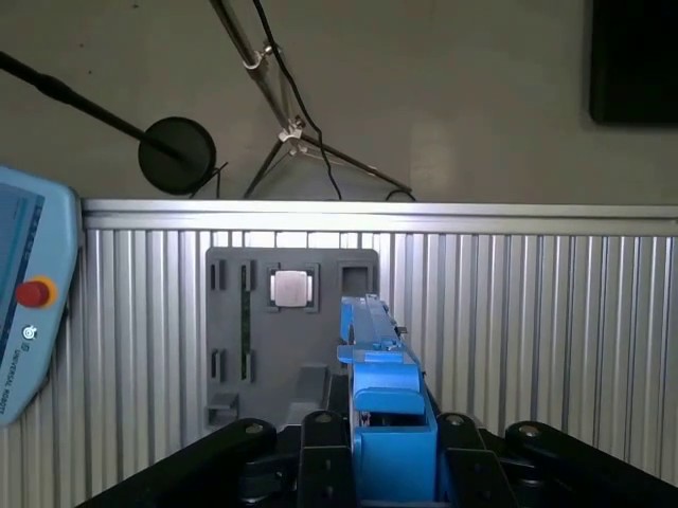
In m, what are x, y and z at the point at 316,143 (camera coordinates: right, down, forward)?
(-0.053, -0.278, 0.999)

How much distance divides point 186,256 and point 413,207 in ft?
0.917

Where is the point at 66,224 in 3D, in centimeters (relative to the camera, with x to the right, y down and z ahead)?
(-30.6, -3.9, 46.7)

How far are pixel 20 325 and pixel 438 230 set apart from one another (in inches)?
19.55

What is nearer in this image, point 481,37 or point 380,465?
point 380,465

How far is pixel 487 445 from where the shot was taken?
4.54 inches

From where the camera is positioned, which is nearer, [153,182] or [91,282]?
[91,282]

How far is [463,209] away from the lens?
19.77 inches

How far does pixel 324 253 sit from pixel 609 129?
4.122ft

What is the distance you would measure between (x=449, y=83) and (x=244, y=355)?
1.153m

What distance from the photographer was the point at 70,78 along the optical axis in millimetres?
1302

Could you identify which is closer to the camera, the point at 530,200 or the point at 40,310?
the point at 40,310

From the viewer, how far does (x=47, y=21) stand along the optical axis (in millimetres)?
1300

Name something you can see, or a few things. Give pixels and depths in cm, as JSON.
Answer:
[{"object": "light-blue teach pendant", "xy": [31, 306], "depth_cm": 45.6}, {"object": "small square silver processor chip", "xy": [290, 286], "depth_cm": 48.6}, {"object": "grey fixture tray", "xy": [227, 319], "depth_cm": 49.4}, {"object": "ribbed aluminium worktop", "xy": [551, 319], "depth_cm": 51.1}, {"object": "disk", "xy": [379, 392], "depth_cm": 11.9}]

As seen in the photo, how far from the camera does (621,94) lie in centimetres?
124.9

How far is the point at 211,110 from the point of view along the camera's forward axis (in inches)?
51.22

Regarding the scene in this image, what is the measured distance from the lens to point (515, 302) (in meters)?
0.513

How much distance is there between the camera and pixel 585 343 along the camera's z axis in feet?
1.674
